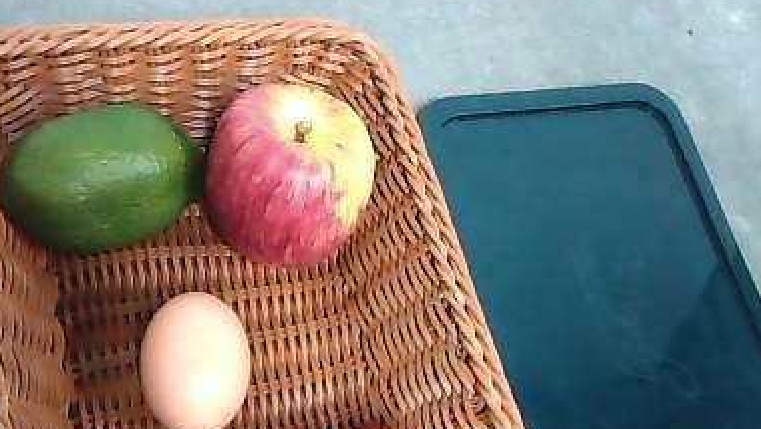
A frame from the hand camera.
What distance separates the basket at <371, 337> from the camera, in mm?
410 mm, roughly.

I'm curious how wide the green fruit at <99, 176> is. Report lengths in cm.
5.4 cm wide.

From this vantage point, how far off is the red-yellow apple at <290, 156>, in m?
Approximately 0.359 m.

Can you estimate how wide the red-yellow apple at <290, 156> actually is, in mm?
About 67 mm.

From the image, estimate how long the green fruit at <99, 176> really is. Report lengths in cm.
Around 8.3 cm long.

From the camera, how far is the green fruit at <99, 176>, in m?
Its depth is about 0.355 m.

